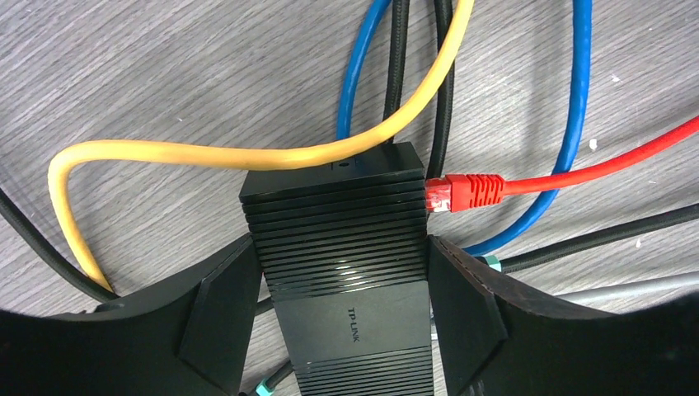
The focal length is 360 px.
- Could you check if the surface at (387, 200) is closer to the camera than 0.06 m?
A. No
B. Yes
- A
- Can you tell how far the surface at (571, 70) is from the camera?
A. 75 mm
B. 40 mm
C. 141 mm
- C
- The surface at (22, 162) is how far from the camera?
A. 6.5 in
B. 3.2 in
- A
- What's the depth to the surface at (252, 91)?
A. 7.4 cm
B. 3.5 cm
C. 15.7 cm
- C
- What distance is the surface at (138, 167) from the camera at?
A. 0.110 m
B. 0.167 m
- B
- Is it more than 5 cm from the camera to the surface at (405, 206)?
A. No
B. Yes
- B
